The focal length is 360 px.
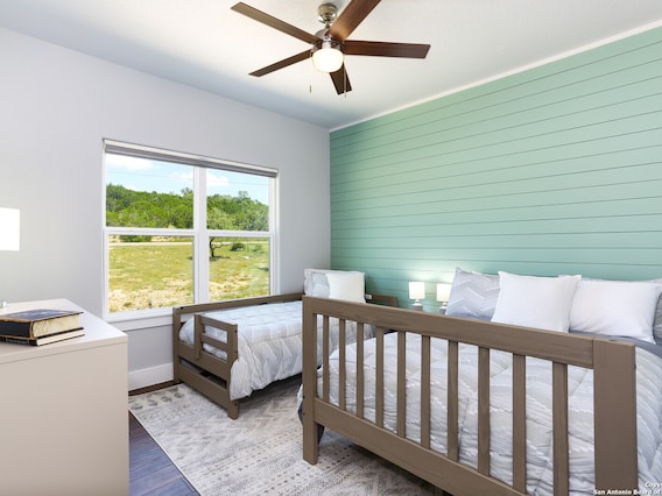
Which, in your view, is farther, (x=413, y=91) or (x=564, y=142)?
(x=413, y=91)

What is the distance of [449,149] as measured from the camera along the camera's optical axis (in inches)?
134

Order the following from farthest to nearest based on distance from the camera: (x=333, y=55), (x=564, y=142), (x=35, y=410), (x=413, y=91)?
(x=413, y=91)
(x=564, y=142)
(x=333, y=55)
(x=35, y=410)

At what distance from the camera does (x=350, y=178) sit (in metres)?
4.24

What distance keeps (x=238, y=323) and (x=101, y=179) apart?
1.54m

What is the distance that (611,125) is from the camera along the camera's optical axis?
2571 millimetres

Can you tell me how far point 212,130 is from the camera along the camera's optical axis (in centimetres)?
337

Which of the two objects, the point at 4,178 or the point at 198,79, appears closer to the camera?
the point at 4,178

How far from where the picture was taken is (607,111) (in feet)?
8.47

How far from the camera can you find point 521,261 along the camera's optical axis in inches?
117

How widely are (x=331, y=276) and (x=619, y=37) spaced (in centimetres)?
285

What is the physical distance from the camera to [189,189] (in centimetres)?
332

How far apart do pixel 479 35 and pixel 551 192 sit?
4.21 ft

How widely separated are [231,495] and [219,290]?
2076mm

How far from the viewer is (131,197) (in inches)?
117

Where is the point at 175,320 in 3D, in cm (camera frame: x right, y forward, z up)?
(-134, 307, -63)

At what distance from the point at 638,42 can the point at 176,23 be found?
3.03 m

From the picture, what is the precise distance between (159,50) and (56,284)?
1.85 meters

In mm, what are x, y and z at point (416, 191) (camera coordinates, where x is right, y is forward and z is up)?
(854, 3647, 568)

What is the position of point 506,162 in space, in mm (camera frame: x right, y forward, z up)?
(1467, 3070, 720)

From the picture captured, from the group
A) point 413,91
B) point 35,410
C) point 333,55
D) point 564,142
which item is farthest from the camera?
point 413,91

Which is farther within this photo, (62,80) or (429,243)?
(429,243)

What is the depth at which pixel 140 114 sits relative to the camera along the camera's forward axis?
2925 mm
